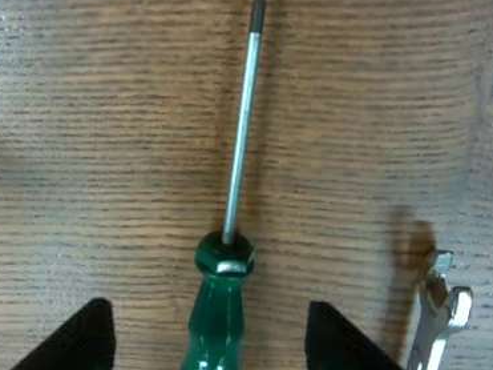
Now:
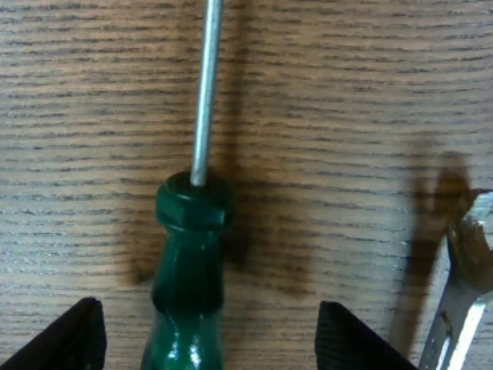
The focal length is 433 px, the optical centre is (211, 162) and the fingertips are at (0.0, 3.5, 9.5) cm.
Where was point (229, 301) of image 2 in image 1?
[247, 332]
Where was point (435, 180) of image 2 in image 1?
[408, 241]
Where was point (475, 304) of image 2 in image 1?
[437, 339]
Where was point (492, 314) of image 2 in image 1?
[459, 349]
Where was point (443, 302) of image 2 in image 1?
[416, 338]
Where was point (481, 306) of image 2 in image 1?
[442, 341]
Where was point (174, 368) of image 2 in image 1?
out of view
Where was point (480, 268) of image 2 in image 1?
[440, 311]
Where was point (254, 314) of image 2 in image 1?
[266, 343]
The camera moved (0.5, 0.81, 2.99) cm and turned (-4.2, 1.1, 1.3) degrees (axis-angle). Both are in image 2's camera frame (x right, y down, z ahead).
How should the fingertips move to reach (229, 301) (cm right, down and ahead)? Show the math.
Same point in image 1: (247, 332)
Lens distortion: small, but the shift is too small to rely on once the turn is undone
Estimated depth: about 10.6 cm
Right of the camera = (x - centre x) * depth / focal length = (229 - 211) * 10.6 / 433 = 0.4 cm
Down from the camera = (y - centre y) * depth / focal length = (301 - 162) * 10.6 / 433 = 3.4 cm
Offset = (right, down, depth) - fingertips = (0.4, 3.4, 10.6) - (0.0, 3.5, 9.5) = (0.4, -0.1, 1.1) cm
Between the fingers? maybe
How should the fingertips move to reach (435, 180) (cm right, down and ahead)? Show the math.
Same point in image 1: (408, 241)
Lens distortion: small
Corrected for the turn = (408, 241) rotated by (4.2, -1.1, -1.3) degrees = (397, 204)
Shift in x = 397 - 435 = -38 px
Pixels from centre = 397 - 211 = 186 px
Depth = (focal length * move right - pixels from centre * move ahead) / shift = (433 * 0.5 - 186 * 2.99) / (-38) = (216.5 - 556.14) / (-38) = -339.64 / (-38) = 8.9 cm
Right of the camera = (x - centre x) * depth / focal length = (435 - 211) * 8.9 / 433 = 4.6 cm
Down from the camera = (y - centre y) * depth / focal length = (180 - 162) * 8.9 / 433 = 0.4 cm
Offset = (right, down, depth) - fingertips = (4.6, 0.4, 8.9) - (0.0, 3.5, 9.5) = (4.6, -3.1, -0.6) cm
Between the fingers? no
